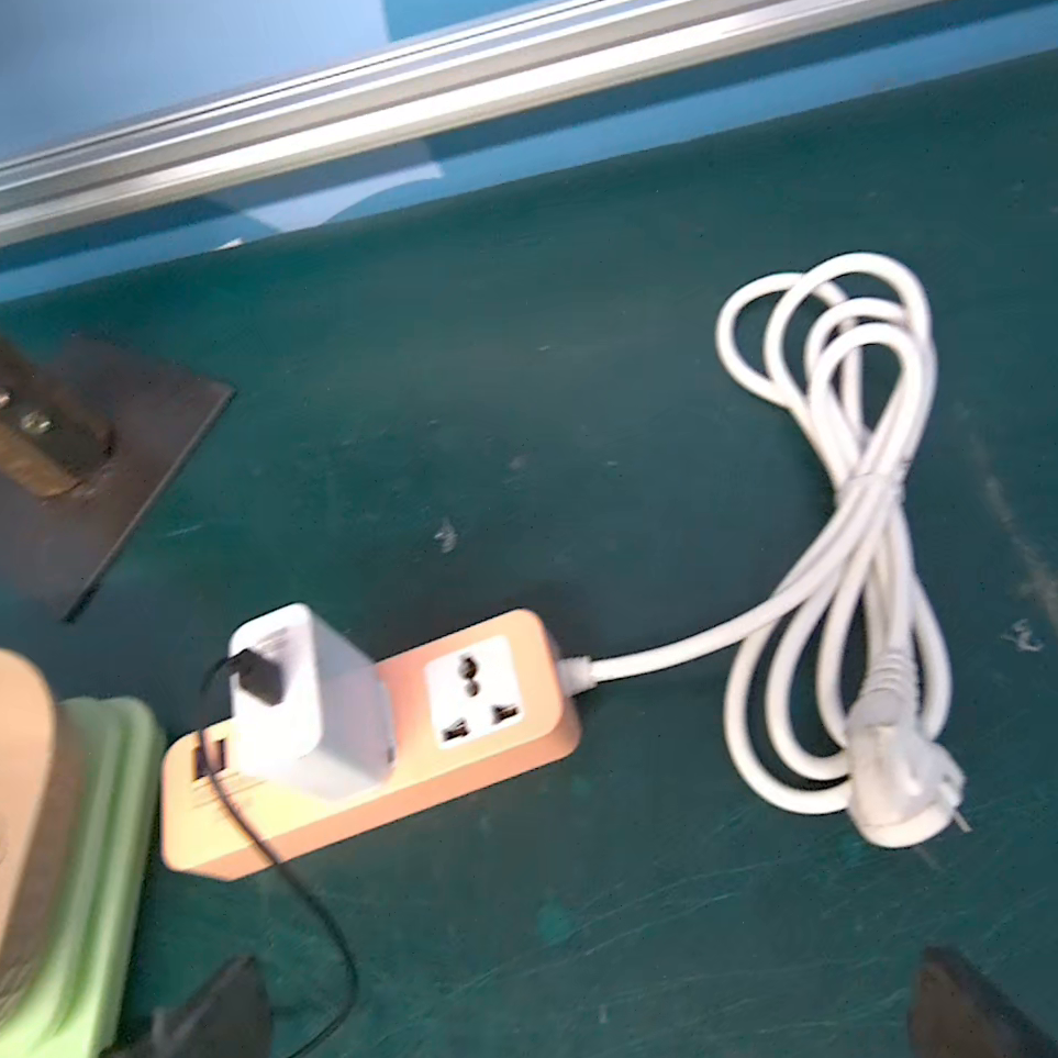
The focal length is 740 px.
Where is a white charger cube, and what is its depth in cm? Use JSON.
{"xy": [320, 739], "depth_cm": 23.3}
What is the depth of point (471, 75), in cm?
37.9
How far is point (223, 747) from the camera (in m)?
0.295
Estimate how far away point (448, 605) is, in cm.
33.4
